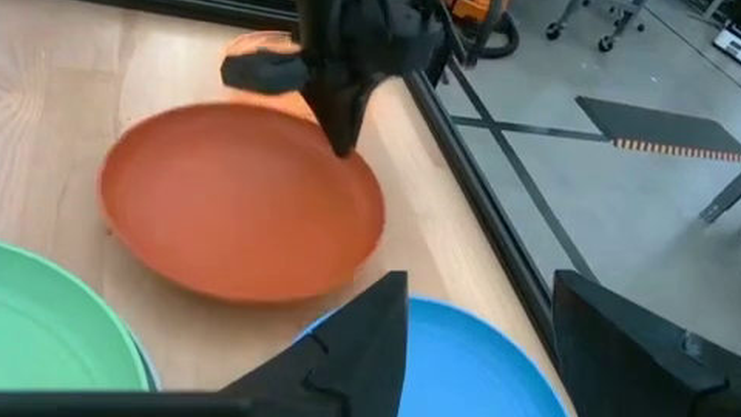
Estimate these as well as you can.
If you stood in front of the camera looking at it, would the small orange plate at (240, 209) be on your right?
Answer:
yes
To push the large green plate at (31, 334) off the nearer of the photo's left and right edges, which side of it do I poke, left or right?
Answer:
right
